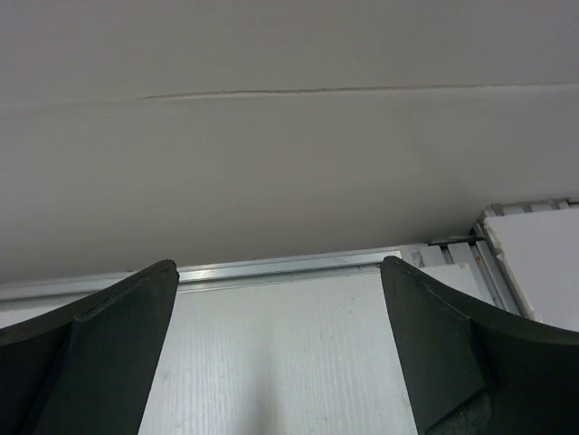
For pixel (320, 30) versus pixel (200, 387), the deeper object is pixel (200, 387).
For pixel (478, 271) versus pixel (15, 341), the deeper object is pixel (478, 271).
From the lens, pixel (96, 254) is about 0.341 m away.
Measured from the camera, pixel (70, 222) is 0.299 m away.
